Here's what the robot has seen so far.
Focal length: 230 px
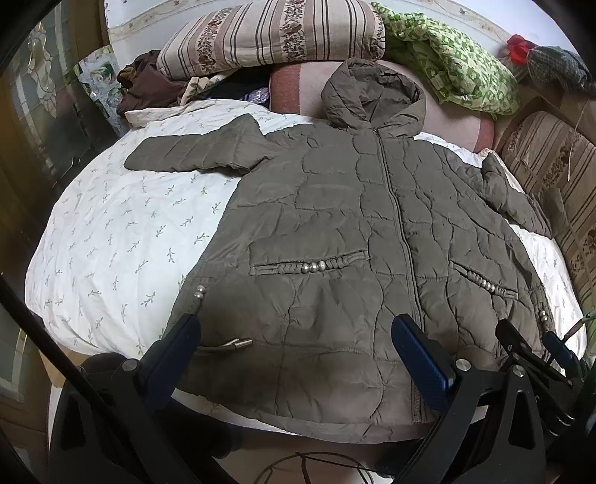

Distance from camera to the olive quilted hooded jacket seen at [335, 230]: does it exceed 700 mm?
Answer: no
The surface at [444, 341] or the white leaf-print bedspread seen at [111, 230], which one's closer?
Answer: the surface at [444, 341]
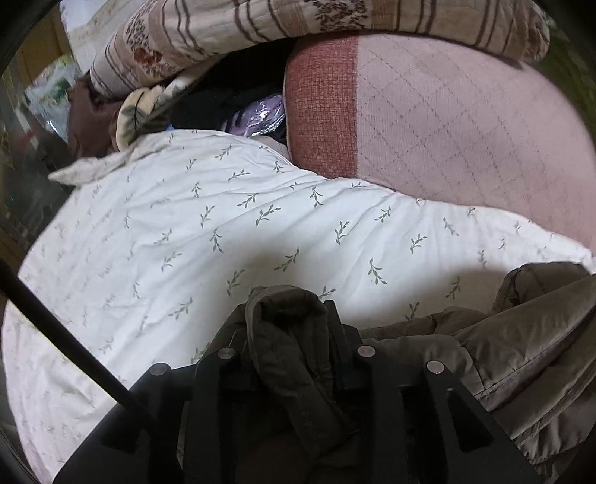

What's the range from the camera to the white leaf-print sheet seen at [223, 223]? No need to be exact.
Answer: 225 mm
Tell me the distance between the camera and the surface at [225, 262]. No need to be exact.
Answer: 200 mm
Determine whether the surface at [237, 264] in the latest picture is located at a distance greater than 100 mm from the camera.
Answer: yes
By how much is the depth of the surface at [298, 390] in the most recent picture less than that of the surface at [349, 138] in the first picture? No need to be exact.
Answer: 384 mm
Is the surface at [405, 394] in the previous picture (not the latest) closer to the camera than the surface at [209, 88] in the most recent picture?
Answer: yes
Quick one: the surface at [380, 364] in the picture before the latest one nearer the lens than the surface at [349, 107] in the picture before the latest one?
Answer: yes
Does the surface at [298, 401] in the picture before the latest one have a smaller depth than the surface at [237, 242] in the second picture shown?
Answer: yes
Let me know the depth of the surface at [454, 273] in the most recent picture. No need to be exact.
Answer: 178 mm
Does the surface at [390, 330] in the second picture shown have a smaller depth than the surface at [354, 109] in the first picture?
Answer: yes
